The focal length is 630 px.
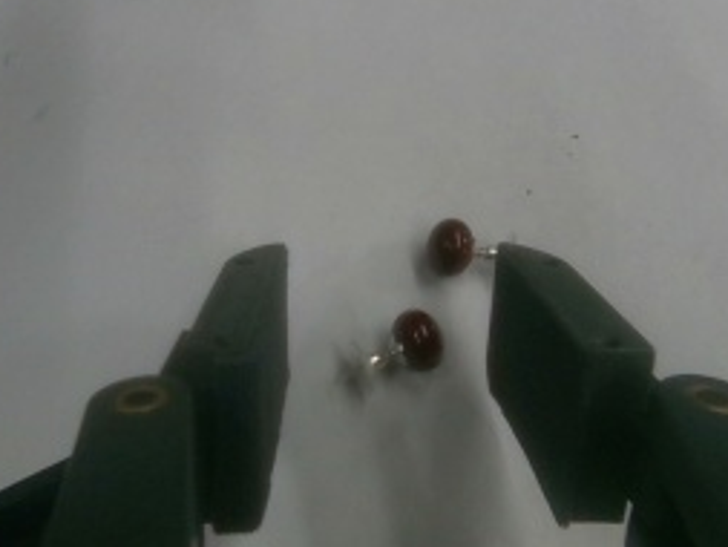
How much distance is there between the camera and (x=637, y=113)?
0.155m

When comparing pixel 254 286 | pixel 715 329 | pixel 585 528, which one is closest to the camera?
pixel 254 286

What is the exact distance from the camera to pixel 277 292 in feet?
0.279

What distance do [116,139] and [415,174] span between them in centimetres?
6.7

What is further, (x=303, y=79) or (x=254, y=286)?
(x=303, y=79)

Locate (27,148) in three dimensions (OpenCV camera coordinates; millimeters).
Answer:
(-73, -27, 131)

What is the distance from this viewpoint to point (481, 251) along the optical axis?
0.429ft

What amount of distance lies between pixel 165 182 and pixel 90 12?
0.185 feet

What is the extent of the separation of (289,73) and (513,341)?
9.3 centimetres

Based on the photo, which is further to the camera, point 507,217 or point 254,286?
point 507,217

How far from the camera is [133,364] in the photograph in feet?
0.371

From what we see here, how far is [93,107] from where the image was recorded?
0.138 metres

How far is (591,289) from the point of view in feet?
0.268

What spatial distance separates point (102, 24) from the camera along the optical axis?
15.0cm

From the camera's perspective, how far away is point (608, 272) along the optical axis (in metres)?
0.133

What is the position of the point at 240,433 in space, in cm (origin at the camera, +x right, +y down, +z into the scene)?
(-1.4, 1.8, 6.9)

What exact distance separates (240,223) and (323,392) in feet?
0.130

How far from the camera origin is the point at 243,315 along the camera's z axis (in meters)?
0.076

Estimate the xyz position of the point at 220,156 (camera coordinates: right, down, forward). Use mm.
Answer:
(-32, -26, 136)

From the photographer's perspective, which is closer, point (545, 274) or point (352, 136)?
point (545, 274)

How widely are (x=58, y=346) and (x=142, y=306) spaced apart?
0.016m

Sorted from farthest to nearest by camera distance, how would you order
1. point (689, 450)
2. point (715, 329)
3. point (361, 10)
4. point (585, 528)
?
1. point (361, 10)
2. point (715, 329)
3. point (585, 528)
4. point (689, 450)
